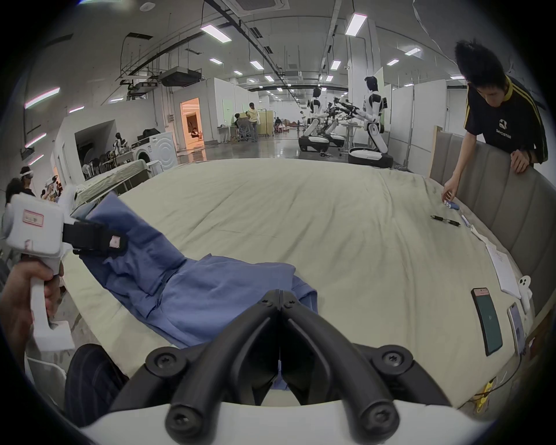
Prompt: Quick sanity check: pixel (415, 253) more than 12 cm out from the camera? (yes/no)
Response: yes

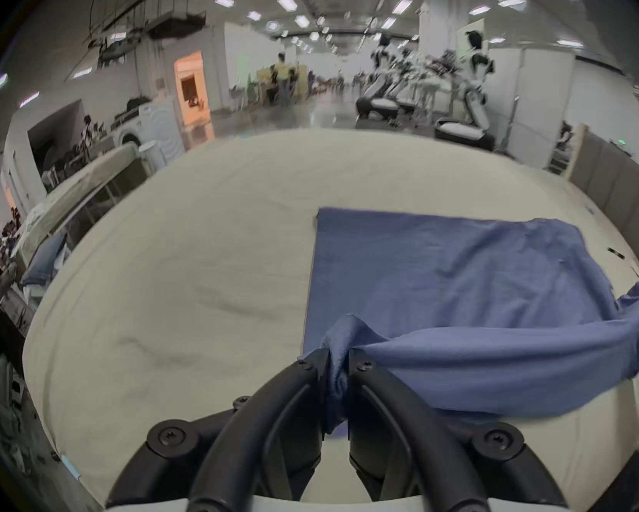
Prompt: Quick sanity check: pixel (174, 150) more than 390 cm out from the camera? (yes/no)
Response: no

